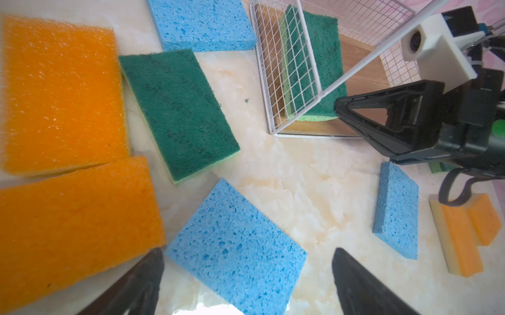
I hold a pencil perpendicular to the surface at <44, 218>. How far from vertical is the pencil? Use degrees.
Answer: 0
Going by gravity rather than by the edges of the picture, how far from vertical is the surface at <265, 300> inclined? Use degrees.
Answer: 89
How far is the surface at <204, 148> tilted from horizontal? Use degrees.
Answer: 1
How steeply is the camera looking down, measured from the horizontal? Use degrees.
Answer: 60
